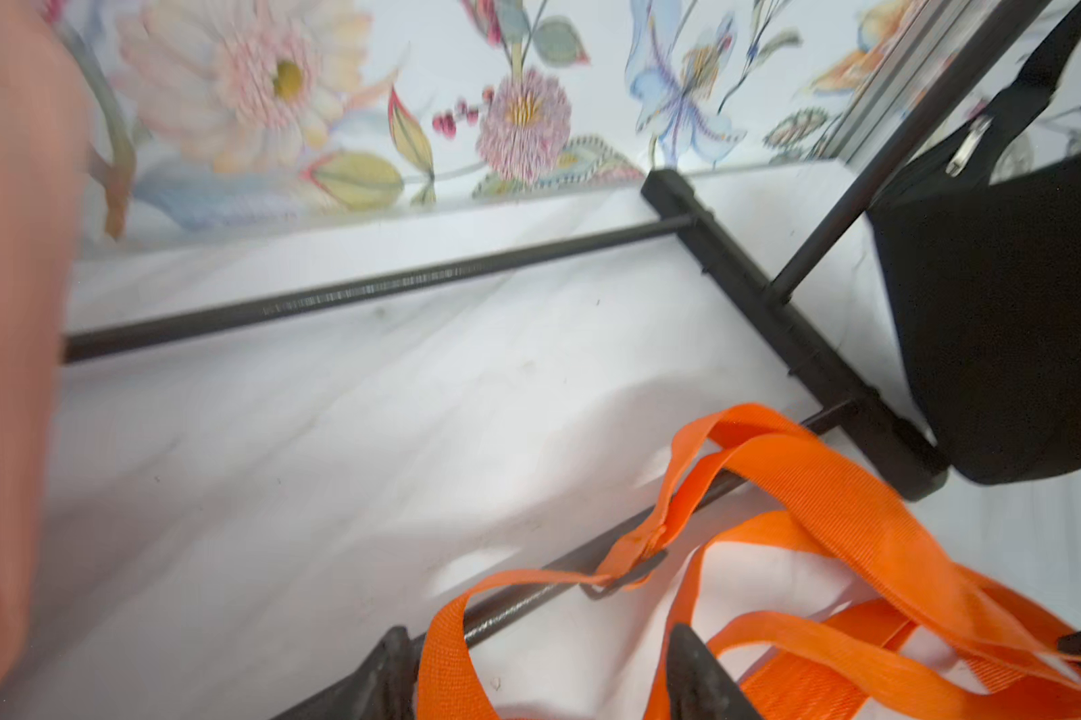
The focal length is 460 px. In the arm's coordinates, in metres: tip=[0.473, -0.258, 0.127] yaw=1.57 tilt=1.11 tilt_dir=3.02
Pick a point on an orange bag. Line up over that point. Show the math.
Orange bag: at (830, 513)
Going straight down, the gripper lands at: (477, 700)
Gap right in the picture ≈ 0.164 m
Gap up in the picture ≈ 0.073 m
Picture right, in the arm's axes = (cos(yaw), sin(yaw)) = (cos(1.57), sin(1.57)) = (0.001, 1.000)
Picture up, in the arm's axes = (-sin(yaw), cos(yaw)) = (-1.000, 0.001)
Move = gap right × picture right + gap up × picture up = 0.164 × (0.001, 1.000) + 0.073 × (-1.000, 0.001) = (-0.073, 0.164) m
Target = tip + move = (0.473, -0.258) + (-0.073, 0.164) = (0.400, -0.094) m
Distance to move = √((-0.073)² + 0.164²) = 0.180 m
Lined up before moving (within 0.02 m)? 0.180 ≥ 0.02, so no
